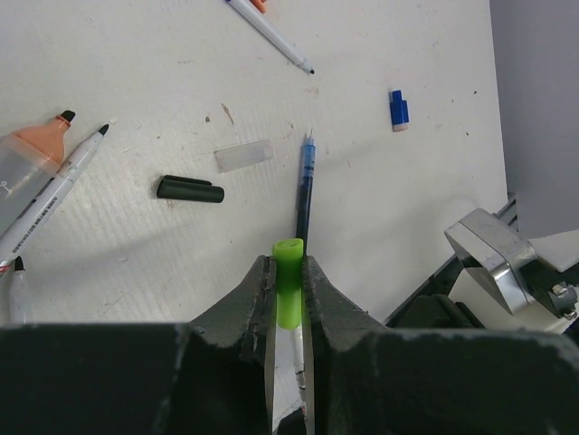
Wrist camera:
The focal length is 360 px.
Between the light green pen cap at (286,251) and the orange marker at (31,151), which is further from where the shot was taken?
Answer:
orange marker
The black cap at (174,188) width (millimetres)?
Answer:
13
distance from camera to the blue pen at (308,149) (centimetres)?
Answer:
28.2
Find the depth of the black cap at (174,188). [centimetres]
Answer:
20.8
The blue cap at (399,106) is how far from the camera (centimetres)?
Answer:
35.3
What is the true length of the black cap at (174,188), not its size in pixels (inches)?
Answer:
1.6
